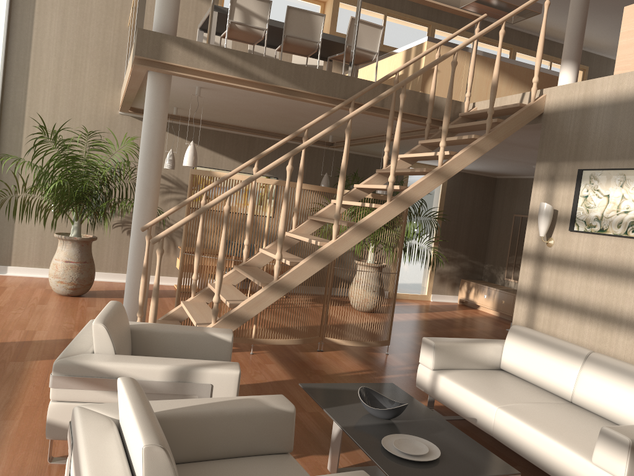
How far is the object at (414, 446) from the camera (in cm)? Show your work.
Edge pixels: (381, 440), (440, 455)
True size: about 30.3 cm
Size in the image = sqrt((440 - 381)^2 + (455 - 440)^2) = 61 px
Focal length: about 550 px
Distance = focal length * true size / size in the image = 550 * 30.3 / 61 = 273.2 cm
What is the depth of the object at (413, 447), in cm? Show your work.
Edge pixels: (393, 442), (428, 450)
True size: about 18.3 cm
Size in the image = sqrt((428 - 393)^2 + (450 - 442)^2) = 36 px
Distance = focal length * true size / size in the image = 550 * 18.3 / 36 = 279.6 cm
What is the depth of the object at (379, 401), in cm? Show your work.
Edge pixels: (358, 390), (404, 409)
True size: about 29.0 cm
Size in the image = sqrt((404 - 358)^2 + (409 - 390)^2) = 50 px
Distance = focal length * true size / size in the image = 550 * 29.0 / 50 = 319.0 cm
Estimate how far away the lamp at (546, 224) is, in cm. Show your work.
Edge pixels: (547, 203), (547, 246)
True size: about 35.3 cm
Size in the image = 246 - 203 = 43 px
Distance = focal length * true size / size in the image = 550 * 35.3 / 43 = 451.5 cm
